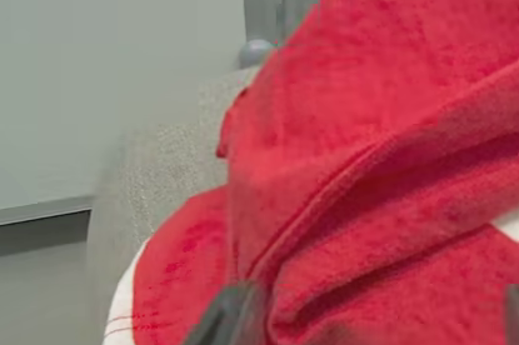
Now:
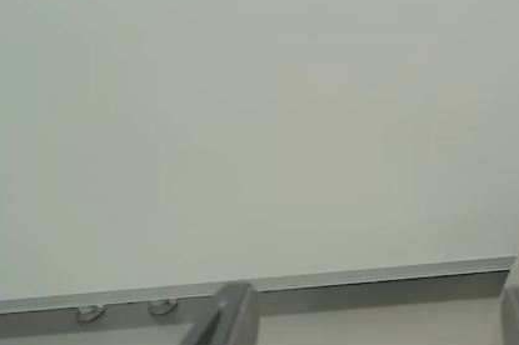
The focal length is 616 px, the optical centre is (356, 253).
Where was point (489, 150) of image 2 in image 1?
[121, 61]
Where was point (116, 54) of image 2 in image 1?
out of view
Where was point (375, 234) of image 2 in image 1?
[8, 165]
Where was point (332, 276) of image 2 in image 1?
out of view
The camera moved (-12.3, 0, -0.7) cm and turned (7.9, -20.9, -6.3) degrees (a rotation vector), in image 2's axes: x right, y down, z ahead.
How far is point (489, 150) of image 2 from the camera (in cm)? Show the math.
Same point in image 1: (121, 61)
Lens distortion: small
With the camera's turn undone = (121, 61) rotated by (-7.9, 20.9, 6.3) degrees = (375, 150)
Disparity in x = 375 - 489 = -114 px
Pixels from centre = 375 - 356 = 19 px
Depth = (focal length * move right - pixels from centre * move ahead) / disparity = (616 * (-12.3) - 19 * (-0.7)) / (-114) = (-7576.8 - (-13.3)) / (-114) = -7563.5 / (-114) = 66.3 cm
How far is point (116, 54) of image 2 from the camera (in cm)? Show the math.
Same point in image 1: out of view, so can't triangulate
Depth by eye: about 58.4 cm
